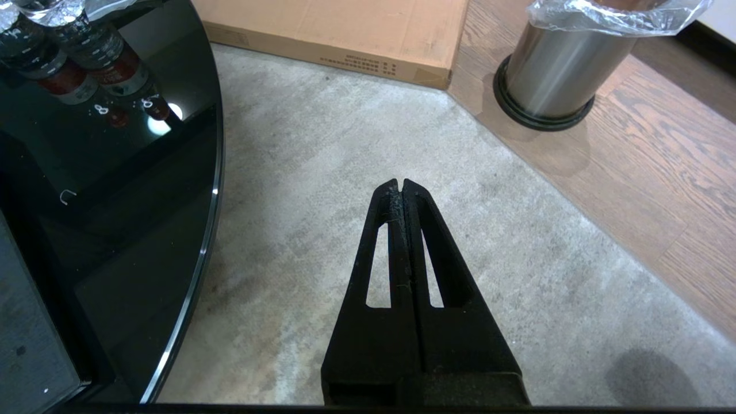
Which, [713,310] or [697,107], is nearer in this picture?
[713,310]

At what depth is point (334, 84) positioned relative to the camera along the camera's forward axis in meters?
0.909

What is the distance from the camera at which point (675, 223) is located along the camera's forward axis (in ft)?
2.504

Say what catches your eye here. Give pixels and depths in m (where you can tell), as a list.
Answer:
- rug (356, 172): 0.822 m
- black glass table (115, 190)

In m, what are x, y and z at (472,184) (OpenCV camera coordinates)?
(0.225, -0.066, 0.805)

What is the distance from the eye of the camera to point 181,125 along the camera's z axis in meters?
0.345

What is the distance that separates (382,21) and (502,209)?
0.519 meters

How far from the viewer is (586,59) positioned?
665mm

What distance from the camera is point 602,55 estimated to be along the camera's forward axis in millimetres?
653

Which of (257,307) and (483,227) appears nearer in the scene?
(257,307)

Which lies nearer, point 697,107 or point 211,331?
point 211,331

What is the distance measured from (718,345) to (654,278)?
0.147 m

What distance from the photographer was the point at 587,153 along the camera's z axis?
82.7cm

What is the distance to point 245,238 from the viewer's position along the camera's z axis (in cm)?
76.8

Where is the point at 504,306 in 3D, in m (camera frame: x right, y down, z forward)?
(0.260, 0.173, 0.709)

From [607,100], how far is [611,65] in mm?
223

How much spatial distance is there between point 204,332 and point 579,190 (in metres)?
0.810

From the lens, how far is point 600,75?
70.7cm
